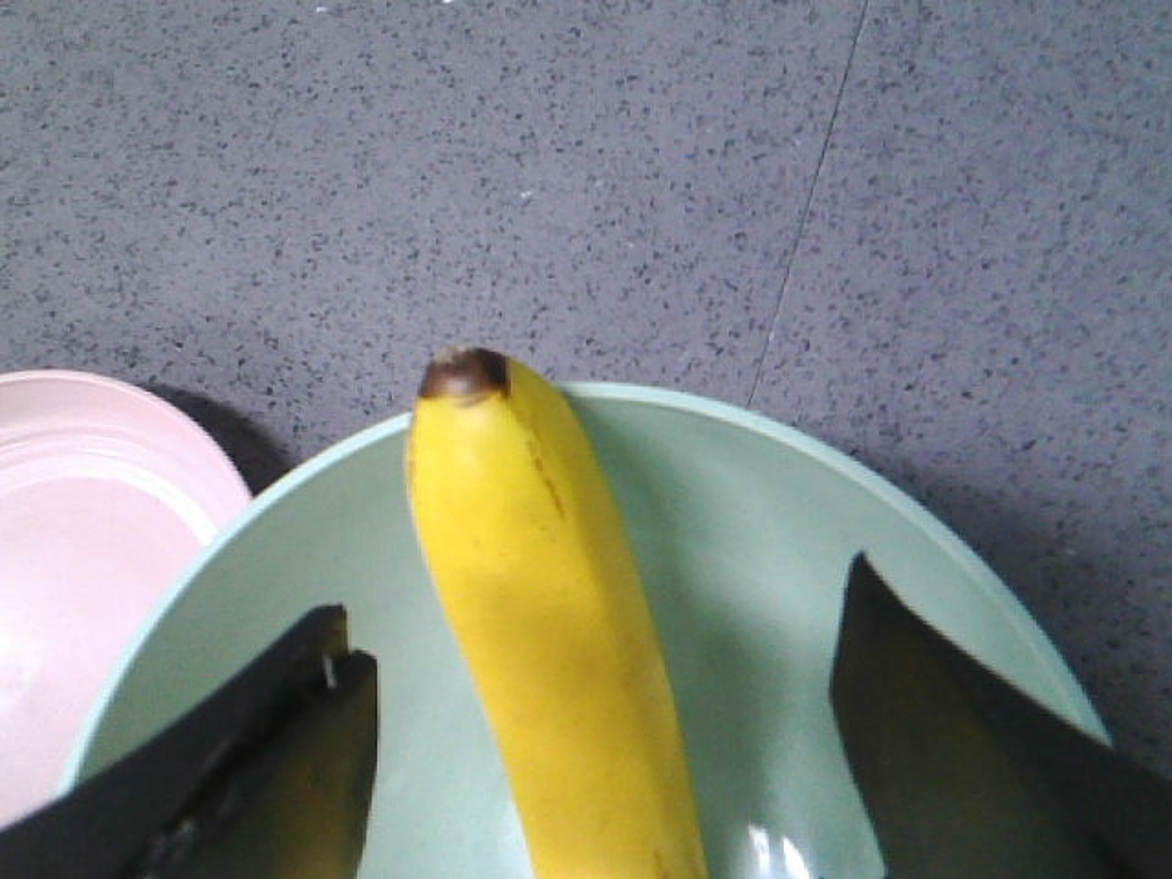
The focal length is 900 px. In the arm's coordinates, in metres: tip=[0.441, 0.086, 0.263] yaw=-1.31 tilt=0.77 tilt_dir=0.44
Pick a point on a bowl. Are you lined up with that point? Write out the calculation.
Bowl: pixel (751, 517)
Going straight down, the gripper lands at: (669, 714)
Offset right in the image ~ 0.021 m
Offset up in the image ~ 0.041 m
Image right, in the arm's axes = (cos(yaw), sin(yaw)) = (cos(-1.31), sin(-1.31)) = (0.258, -0.966)
Image up, in the arm's axes = (-sin(yaw), cos(yaw)) = (0.966, 0.258)
Move = offset right * image right + offset up * image up = 0.021 * (0.258, -0.966) + 0.041 * (0.966, 0.258) = (0.045, -0.010) m
New position = tip + move = (0.441, 0.086) + (0.045, -0.010) = (0.486, 0.076) m
Distance to move = sqrt(0.045**2 + (-0.010)**2) = 0.046 m
Lined up (within 0.02 m)? 0.046 >= 0.02, so no
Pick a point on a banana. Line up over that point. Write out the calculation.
Banana: pixel (519, 522)
Going straight down, the gripper lands at: (669, 714)
Offset right in the image ~ -0.020 m
Offset up in the image ~ 0.029 m
Image right, in the arm's axes = (cos(yaw), sin(yaw)) = (cos(-1.31), sin(-1.31)) = (0.258, -0.966)
Image up, in the arm's axes = (-sin(yaw), cos(yaw)) = (0.966, 0.258)
Move = offset right * image right + offset up * image up = -0.020 * (0.258, -0.966) + 0.029 * (0.966, 0.258) = (0.023, 0.027) m
New position = tip + move = (0.441, 0.086) + (0.023, 0.027) = (0.464, 0.113) m
Distance to move = sqrt(0.023**2 + 0.027**2) = 0.035 m
Lined up already (within 0.02 m)? 0.035 >= 0.02, so no
